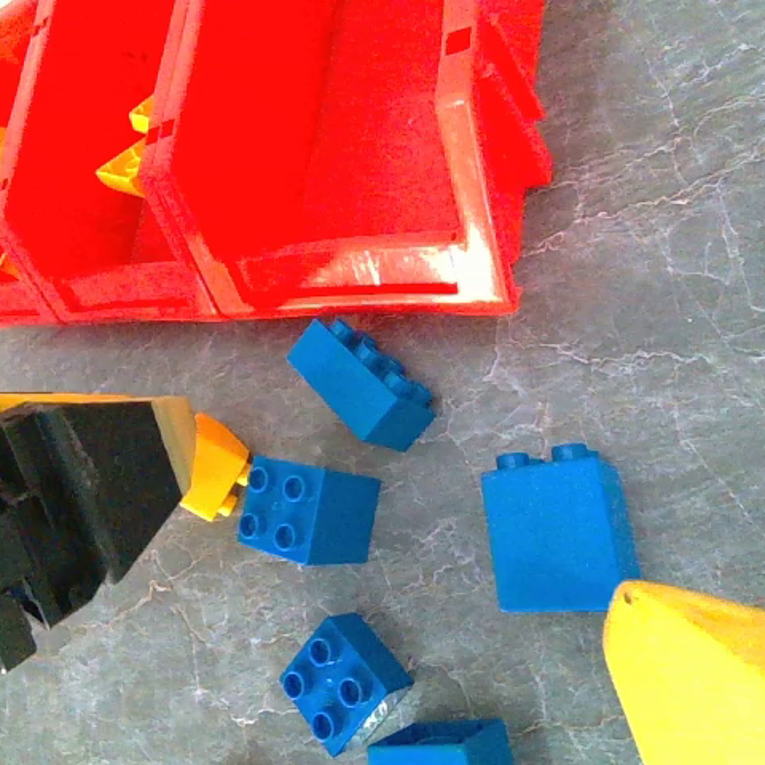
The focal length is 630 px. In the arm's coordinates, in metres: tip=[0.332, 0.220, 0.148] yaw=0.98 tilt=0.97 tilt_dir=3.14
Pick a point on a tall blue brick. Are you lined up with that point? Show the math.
Tall blue brick: at (308, 517)
Going straight down, the gripper lands at: (521, 593)
Gap right in the image ~ -0.065 m
Gap up in the image ~ 0.024 m
Image right, in the arm's axes = (cos(yaw), sin(yaw)) = (cos(0.98), sin(0.98)) = (0.557, 0.830)
Image up, in the arm's axes = (-sin(yaw), cos(yaw)) = (-0.830, 0.557)
Move = gap right * image right + gap up * image up = -0.065 * (0.557, 0.830) + 0.024 * (-0.830, 0.557) = (-0.056, -0.041) m
New position = tip + move = (0.332, 0.220) + (-0.056, -0.041) = (0.276, 0.179) m
Length of the move = sqrt((-0.056)**2 + (-0.041)**2) = 0.069 m
Lined up (within 0.02 m)? 0.069 >= 0.02, so no
